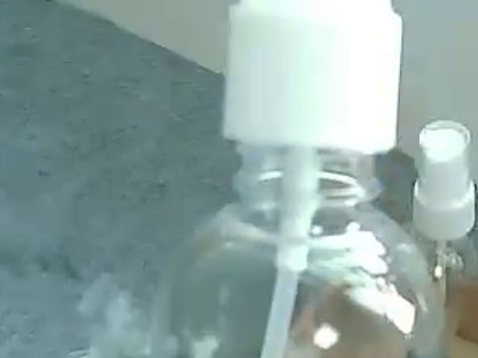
- Can I get the width of the bottle at <444, 192>? Answer in inches.
- 0.9in
- Find the distance between the bottle at <444, 192> and the camera. Answer in inches.
- 10.2in
